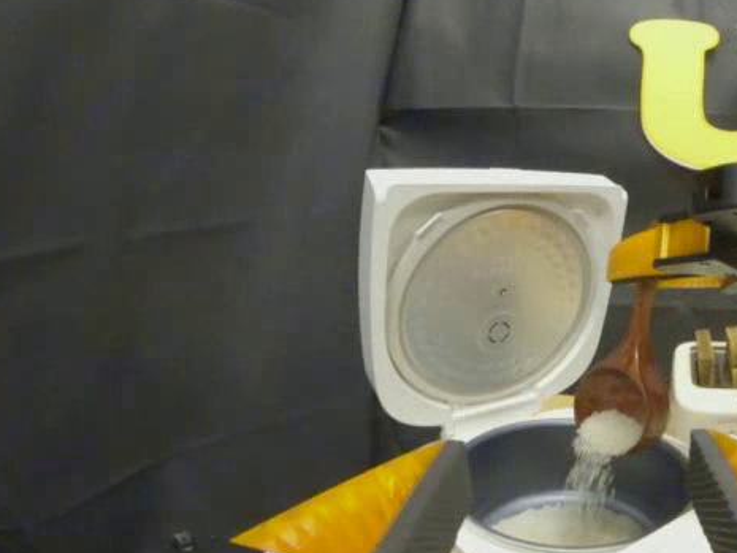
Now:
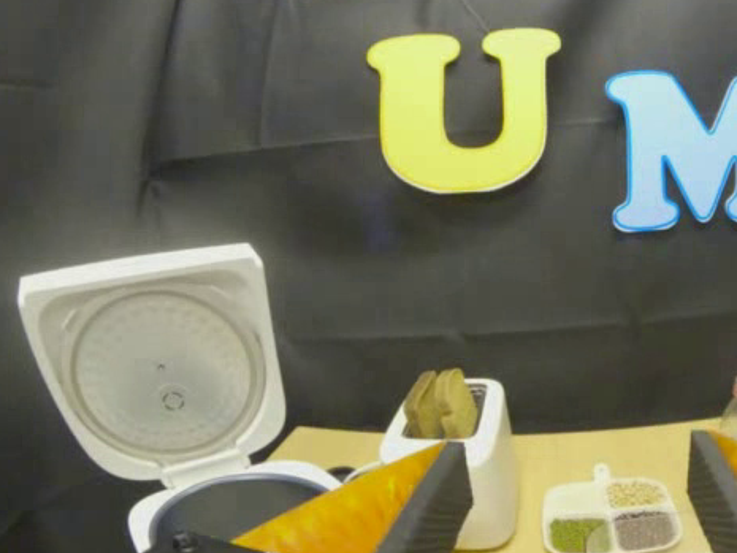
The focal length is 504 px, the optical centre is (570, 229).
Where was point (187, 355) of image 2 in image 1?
[528, 282]
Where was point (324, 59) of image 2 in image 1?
[579, 31]
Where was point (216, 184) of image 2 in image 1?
[457, 139]
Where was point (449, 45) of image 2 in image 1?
[709, 33]
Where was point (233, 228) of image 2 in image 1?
hidden
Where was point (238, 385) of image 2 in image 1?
[563, 323]
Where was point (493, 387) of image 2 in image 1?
out of view
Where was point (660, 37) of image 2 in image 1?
out of view
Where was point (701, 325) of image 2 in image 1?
out of view
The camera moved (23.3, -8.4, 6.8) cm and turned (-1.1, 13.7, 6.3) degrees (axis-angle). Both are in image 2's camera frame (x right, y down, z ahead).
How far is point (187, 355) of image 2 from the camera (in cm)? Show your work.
Match in image 1: (528, 282)
Lens distortion: too large to triangulate
Depth by eye ≈ 37.7 cm
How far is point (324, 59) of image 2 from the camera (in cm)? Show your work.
Match in image 1: (579, 31)
Lens distortion: too large to triangulate
Depth by eye ≈ 85.8 cm
